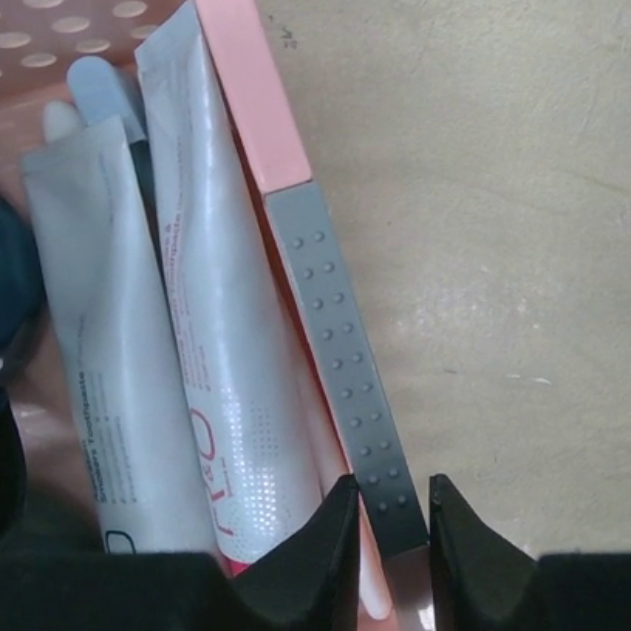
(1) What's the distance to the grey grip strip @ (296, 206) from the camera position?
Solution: Somewhere near 13.2 cm.
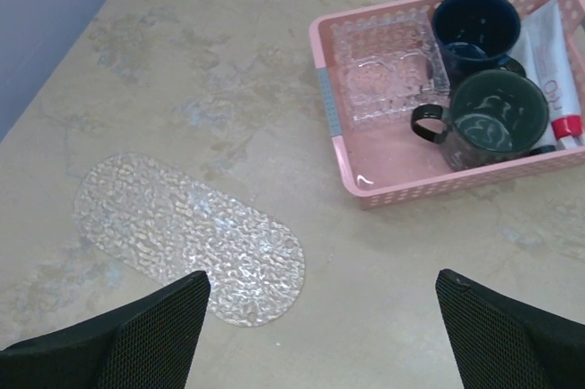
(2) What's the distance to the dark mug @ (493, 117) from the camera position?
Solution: Somewhere near 42.7 cm.
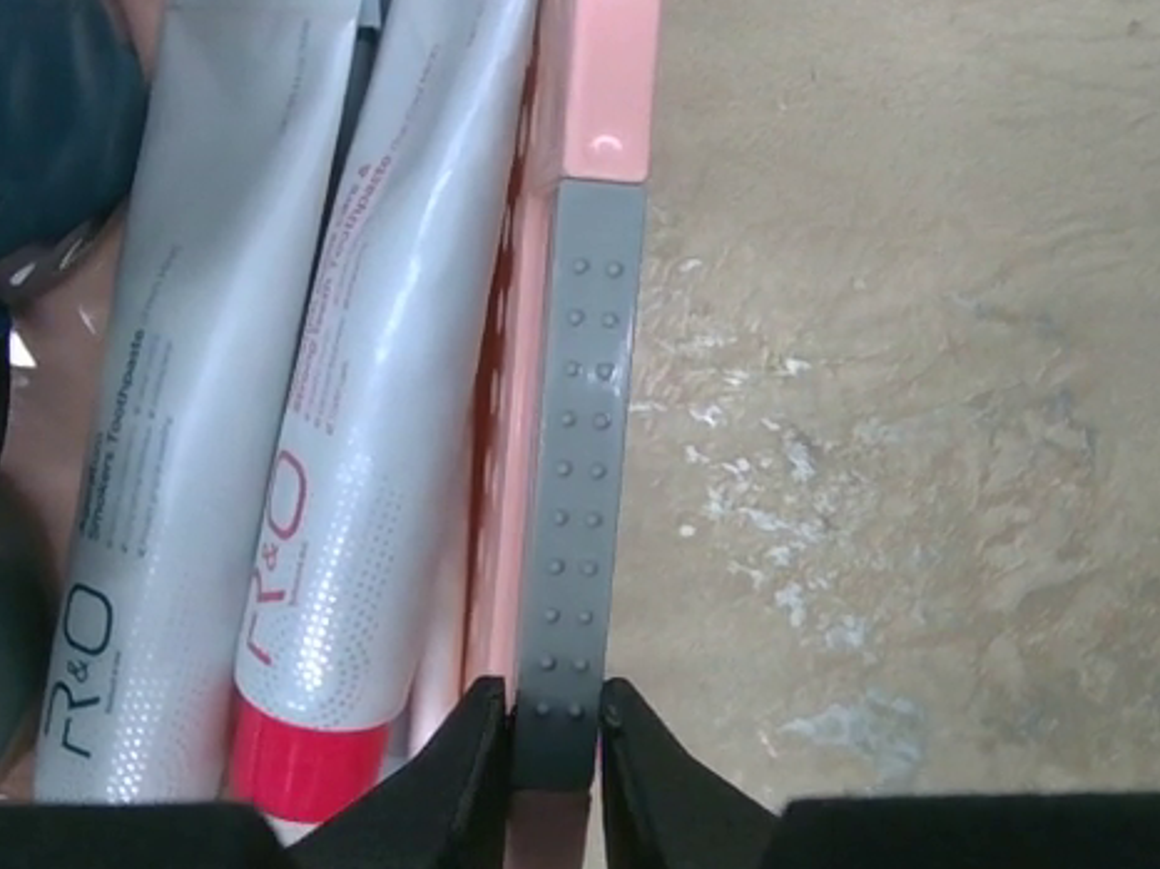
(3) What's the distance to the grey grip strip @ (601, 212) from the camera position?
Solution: Somewhere near 13.4 cm.
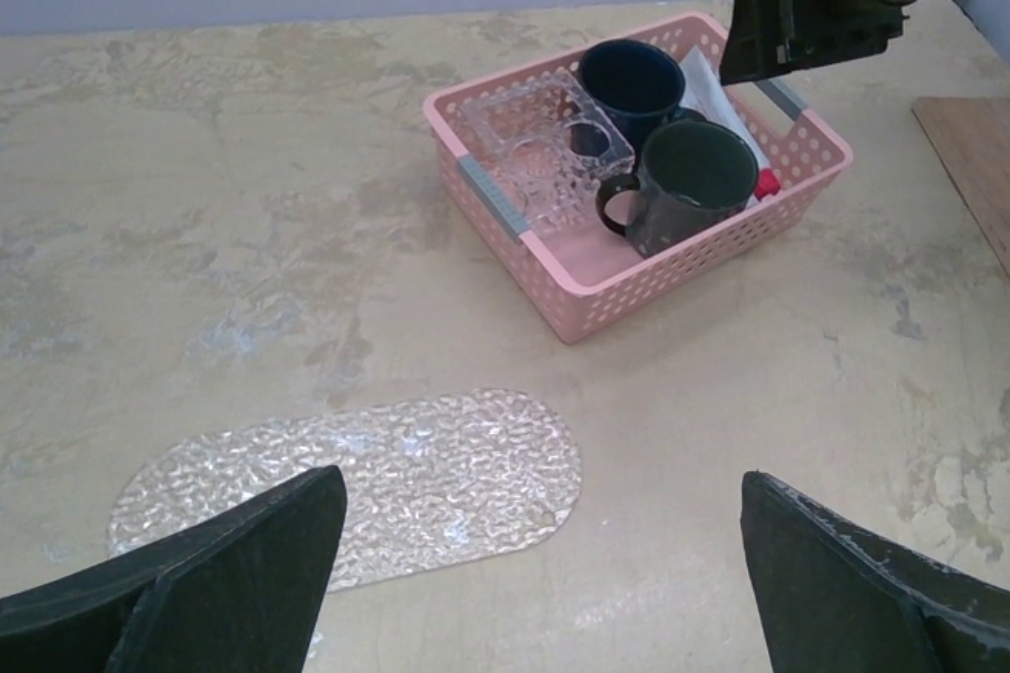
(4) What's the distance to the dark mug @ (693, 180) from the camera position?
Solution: Somewhere near 50.0 cm.
